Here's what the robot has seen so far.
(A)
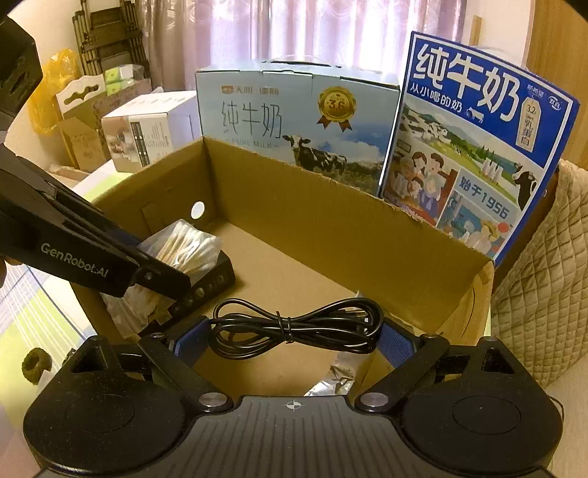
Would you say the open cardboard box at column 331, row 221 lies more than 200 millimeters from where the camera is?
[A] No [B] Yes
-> [B]
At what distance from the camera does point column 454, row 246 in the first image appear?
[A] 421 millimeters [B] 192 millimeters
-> [B]
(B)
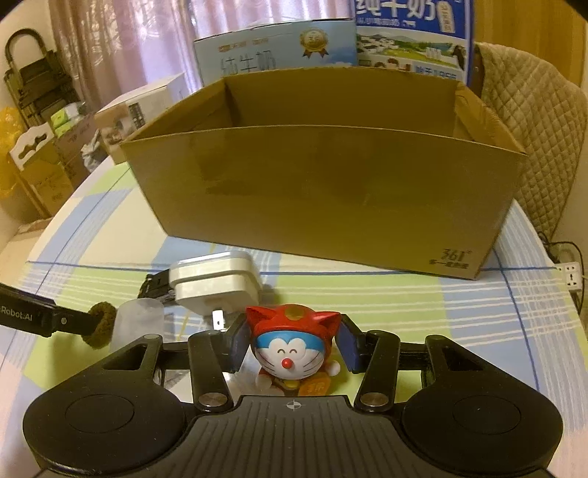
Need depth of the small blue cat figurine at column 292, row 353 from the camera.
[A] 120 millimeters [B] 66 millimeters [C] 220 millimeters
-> [A]
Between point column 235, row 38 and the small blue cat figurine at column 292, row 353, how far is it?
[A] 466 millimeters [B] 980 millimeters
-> [A]
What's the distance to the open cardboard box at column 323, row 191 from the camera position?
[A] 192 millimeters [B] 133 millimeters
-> [A]
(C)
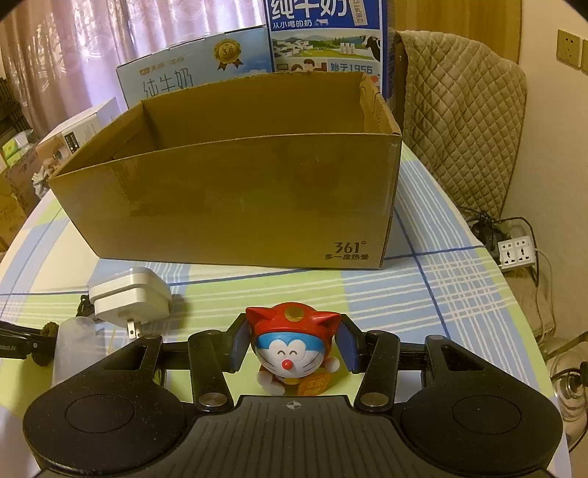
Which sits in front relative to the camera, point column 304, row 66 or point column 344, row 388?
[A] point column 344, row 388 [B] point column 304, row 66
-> [A]
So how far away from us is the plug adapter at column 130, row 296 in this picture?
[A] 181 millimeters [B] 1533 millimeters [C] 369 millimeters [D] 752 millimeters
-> [A]
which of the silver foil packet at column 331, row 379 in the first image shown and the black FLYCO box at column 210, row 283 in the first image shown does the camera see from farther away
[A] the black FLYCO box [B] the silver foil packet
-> [A]
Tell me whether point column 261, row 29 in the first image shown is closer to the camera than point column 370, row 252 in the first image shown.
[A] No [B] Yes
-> [A]
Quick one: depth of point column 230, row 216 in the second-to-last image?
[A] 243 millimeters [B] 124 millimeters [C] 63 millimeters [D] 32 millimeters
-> [A]
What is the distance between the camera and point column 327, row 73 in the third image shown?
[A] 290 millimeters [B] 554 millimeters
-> [A]
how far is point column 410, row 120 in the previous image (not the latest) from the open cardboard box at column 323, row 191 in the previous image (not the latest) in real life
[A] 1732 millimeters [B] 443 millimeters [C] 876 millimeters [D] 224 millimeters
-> [D]
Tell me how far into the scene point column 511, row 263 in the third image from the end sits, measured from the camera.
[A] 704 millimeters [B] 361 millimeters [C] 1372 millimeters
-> [B]
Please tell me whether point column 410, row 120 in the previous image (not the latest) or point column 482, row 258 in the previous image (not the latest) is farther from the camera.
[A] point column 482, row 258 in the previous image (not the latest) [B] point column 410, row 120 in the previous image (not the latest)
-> [B]
